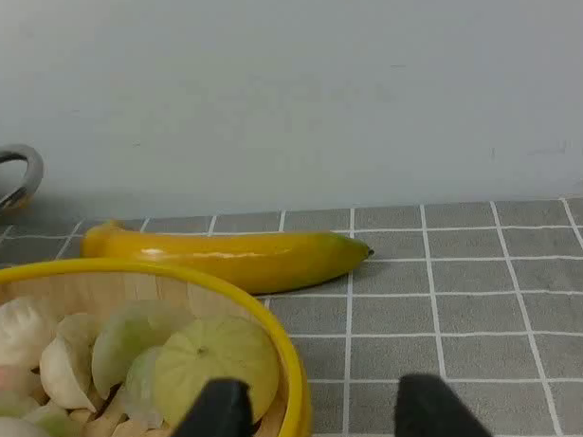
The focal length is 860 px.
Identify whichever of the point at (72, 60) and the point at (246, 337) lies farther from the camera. point at (72, 60)
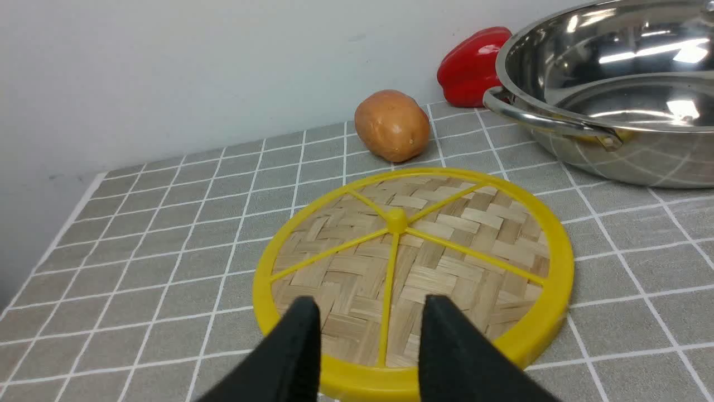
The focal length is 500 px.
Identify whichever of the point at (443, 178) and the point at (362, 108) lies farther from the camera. point at (362, 108)
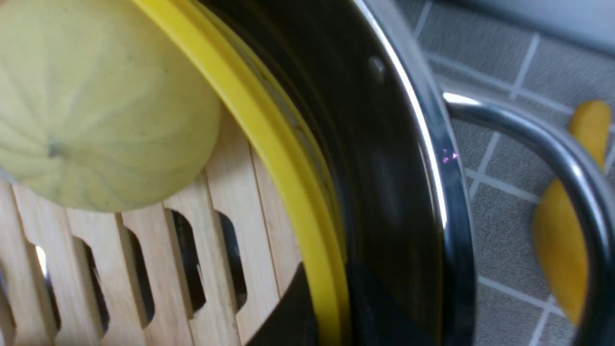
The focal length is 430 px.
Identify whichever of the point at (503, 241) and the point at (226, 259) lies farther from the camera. point at (503, 241)
